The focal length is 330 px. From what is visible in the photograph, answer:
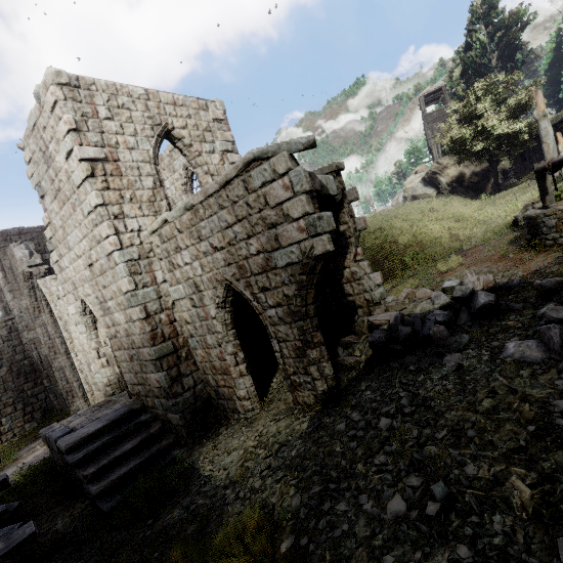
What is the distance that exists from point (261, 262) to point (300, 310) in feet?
4.60

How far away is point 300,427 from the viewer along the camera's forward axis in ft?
22.4

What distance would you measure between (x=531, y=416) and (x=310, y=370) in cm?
398

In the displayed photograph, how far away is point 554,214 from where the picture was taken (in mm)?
7920

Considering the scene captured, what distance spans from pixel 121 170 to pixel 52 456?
9.82 meters

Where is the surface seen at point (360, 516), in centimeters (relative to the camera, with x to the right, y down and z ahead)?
(101, 297, 404)

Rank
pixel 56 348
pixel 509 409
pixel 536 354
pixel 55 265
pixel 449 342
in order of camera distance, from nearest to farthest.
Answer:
pixel 509 409
pixel 536 354
pixel 449 342
pixel 55 265
pixel 56 348

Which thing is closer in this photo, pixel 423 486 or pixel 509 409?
pixel 423 486

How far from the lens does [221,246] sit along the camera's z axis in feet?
26.5

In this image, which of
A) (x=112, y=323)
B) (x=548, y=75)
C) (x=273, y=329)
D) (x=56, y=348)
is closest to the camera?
(x=273, y=329)

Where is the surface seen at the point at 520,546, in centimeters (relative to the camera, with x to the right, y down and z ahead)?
(220, 243, 288)

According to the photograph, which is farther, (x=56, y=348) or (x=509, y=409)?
(x=56, y=348)

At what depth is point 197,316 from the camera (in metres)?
9.62

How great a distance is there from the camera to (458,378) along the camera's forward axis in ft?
18.0

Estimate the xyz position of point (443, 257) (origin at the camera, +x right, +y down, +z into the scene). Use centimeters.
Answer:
(663, -98, 1316)

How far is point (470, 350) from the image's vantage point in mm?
6006

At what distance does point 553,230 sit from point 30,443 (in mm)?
22427

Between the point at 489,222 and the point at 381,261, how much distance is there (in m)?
4.88

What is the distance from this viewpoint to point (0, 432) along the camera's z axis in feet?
57.6

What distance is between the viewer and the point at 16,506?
737 cm

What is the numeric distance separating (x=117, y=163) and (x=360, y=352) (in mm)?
8749

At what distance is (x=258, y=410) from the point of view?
9.11 metres
